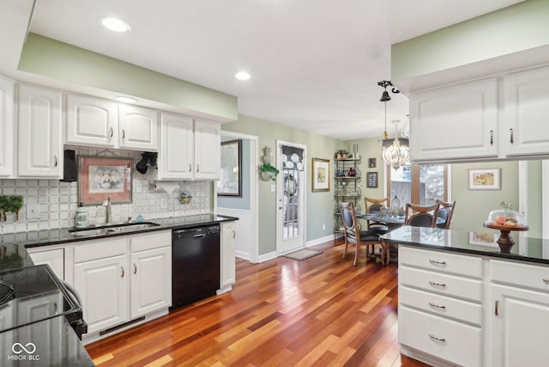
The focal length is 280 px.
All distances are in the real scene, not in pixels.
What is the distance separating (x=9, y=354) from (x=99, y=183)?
2369mm

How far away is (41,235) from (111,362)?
3.67 feet

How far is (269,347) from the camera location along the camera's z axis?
2248 mm

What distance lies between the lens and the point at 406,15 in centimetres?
180

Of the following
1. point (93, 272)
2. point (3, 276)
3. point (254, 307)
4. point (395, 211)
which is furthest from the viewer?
point (395, 211)

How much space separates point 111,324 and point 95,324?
0.44 ft

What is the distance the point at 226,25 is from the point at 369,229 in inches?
163

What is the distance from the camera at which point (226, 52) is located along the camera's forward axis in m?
2.34

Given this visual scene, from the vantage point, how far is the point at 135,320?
103 inches

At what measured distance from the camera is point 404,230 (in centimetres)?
255

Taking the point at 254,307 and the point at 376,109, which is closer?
the point at 254,307

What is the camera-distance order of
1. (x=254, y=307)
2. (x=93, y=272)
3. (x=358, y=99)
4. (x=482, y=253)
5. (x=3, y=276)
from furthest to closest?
(x=358, y=99) → (x=254, y=307) → (x=93, y=272) → (x=482, y=253) → (x=3, y=276)

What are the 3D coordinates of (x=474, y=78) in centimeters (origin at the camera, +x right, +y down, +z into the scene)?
(145, -76, 203)

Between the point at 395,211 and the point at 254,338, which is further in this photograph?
the point at 395,211

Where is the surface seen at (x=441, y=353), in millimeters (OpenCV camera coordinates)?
(1158, 1179, 1952)

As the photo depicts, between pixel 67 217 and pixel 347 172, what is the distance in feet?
17.5

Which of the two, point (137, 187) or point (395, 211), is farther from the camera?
point (395, 211)

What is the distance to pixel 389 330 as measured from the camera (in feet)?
8.20

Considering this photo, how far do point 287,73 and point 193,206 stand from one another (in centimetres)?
198

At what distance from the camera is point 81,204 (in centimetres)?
265

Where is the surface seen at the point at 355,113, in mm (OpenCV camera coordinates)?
(1235, -1059, 4285)

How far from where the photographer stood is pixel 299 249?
17.8ft

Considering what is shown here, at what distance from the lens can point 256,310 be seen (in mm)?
2889
